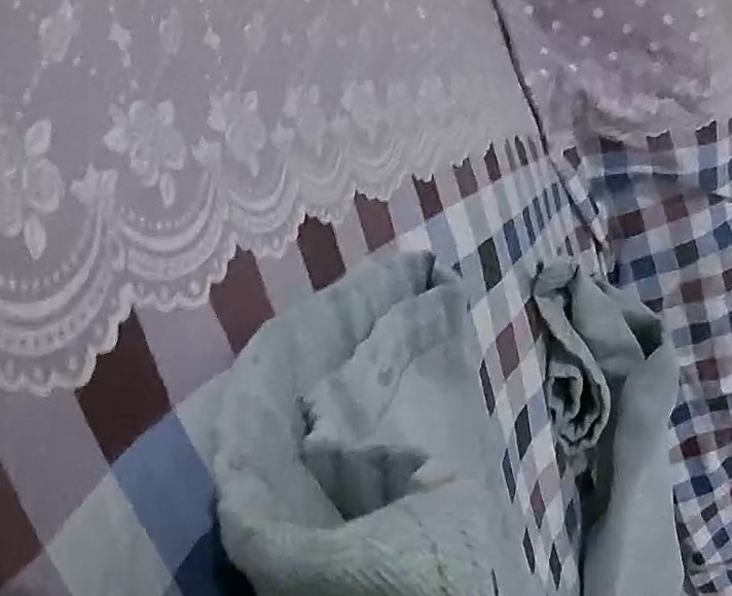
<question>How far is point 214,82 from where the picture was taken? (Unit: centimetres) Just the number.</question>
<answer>16.0</answer>
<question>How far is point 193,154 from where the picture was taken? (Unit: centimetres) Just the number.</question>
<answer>14.8</answer>
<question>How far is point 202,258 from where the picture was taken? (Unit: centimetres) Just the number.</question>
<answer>14.4</answer>
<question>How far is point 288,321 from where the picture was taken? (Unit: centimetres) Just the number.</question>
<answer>16.6</answer>
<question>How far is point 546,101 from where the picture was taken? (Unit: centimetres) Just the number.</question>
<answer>53.3</answer>
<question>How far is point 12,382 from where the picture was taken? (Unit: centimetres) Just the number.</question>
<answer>9.0</answer>
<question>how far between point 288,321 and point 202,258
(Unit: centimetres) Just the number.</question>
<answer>3.2</answer>
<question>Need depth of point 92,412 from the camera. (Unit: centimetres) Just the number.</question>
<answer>10.6</answer>
